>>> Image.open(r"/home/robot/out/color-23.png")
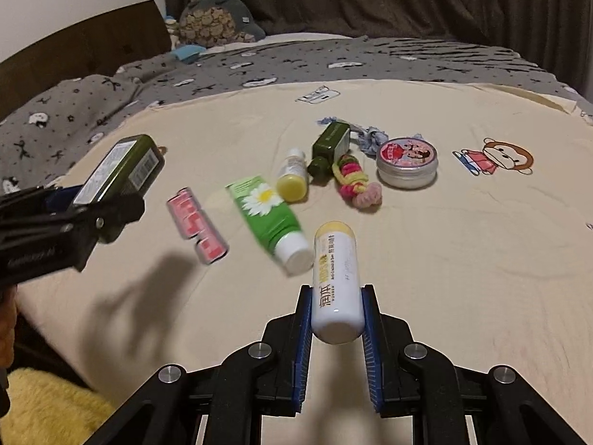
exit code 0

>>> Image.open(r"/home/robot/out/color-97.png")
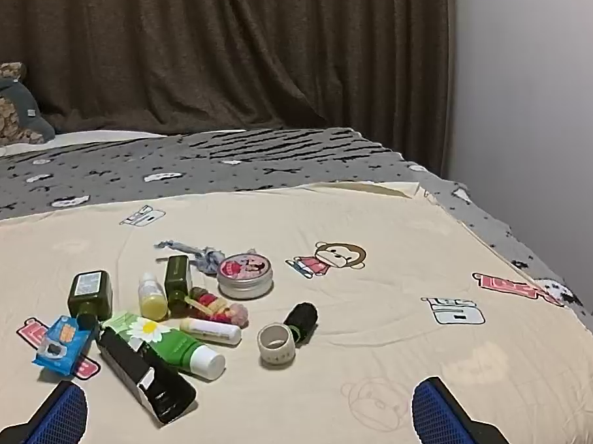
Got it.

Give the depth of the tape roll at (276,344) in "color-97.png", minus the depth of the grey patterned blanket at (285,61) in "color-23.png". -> -45.5 cm
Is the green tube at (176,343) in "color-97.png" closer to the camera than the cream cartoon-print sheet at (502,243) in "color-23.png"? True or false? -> false
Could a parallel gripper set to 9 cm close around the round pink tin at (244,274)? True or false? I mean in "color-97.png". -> true
